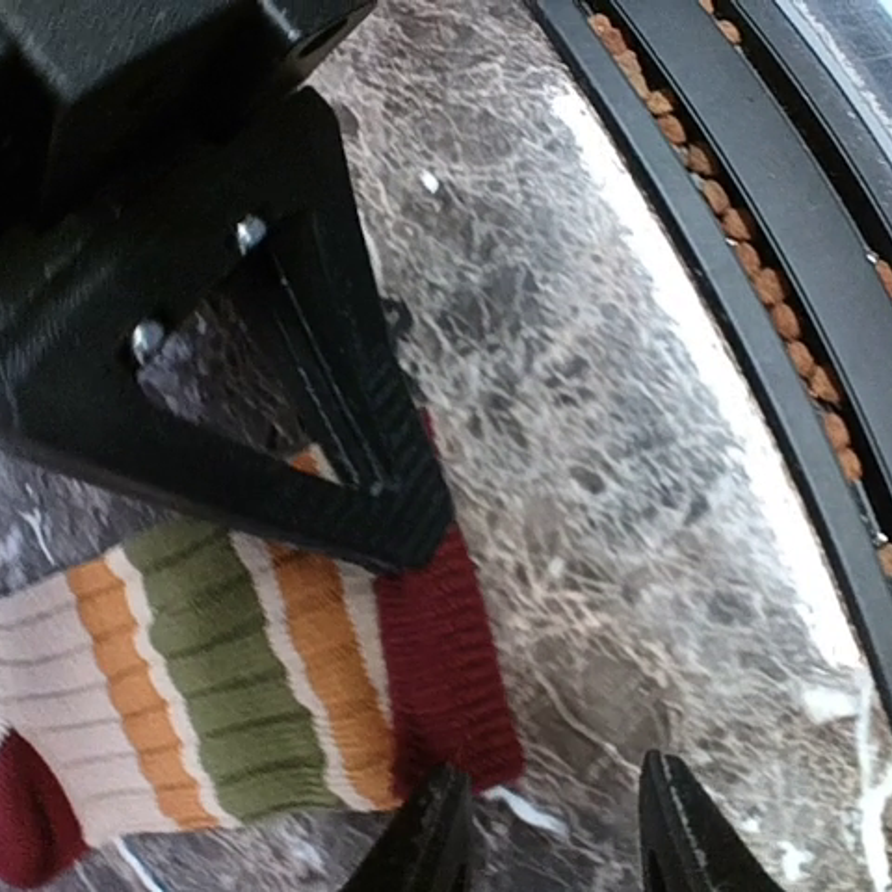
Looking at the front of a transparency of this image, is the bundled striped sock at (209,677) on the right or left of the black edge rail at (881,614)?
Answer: Left
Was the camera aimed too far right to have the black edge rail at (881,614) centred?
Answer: No
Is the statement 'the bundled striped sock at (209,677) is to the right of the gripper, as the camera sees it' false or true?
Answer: False
